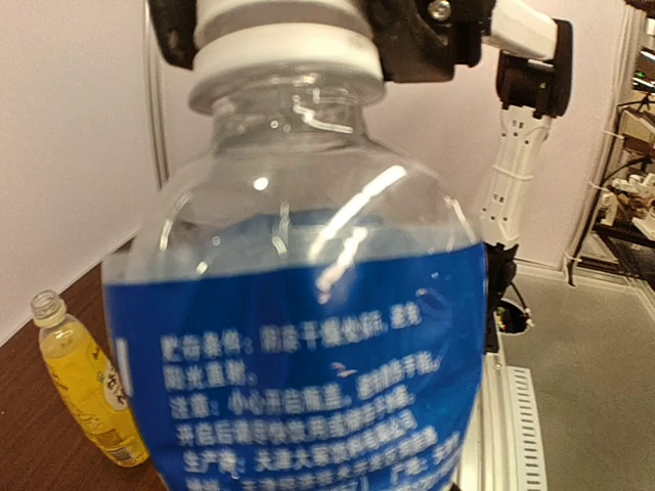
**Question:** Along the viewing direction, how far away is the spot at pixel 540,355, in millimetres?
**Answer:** 463

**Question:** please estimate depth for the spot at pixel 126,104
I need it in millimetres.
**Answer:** 639

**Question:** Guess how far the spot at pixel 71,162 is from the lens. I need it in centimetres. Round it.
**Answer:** 53

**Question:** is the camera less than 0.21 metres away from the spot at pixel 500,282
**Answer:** no

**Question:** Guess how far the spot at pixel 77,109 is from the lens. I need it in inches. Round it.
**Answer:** 20

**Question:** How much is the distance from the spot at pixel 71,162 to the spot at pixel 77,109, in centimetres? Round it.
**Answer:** 11

